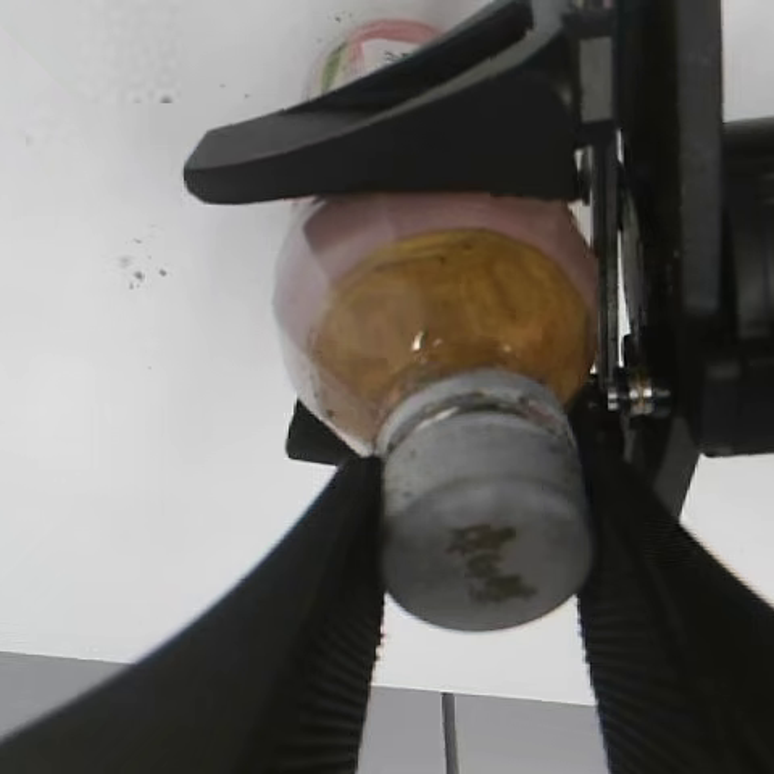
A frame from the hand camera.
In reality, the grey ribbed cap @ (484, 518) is 27 mm wide.
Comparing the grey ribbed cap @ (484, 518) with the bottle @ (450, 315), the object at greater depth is the bottle.
